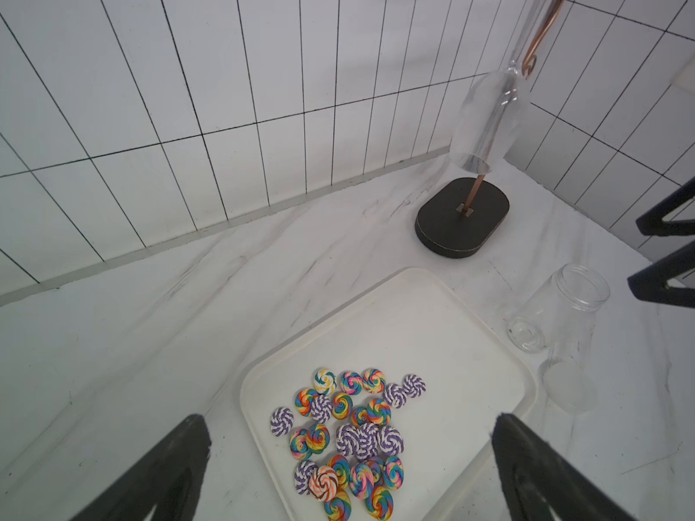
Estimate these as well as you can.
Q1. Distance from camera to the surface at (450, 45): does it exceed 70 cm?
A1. No

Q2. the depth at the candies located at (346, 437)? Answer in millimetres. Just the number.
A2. 294

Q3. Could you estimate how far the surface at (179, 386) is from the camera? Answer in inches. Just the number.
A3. 12.6

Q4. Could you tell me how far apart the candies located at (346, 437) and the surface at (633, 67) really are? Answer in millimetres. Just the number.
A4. 731

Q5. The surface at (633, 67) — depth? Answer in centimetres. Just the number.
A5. 51.7

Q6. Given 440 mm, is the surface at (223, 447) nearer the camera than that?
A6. Yes

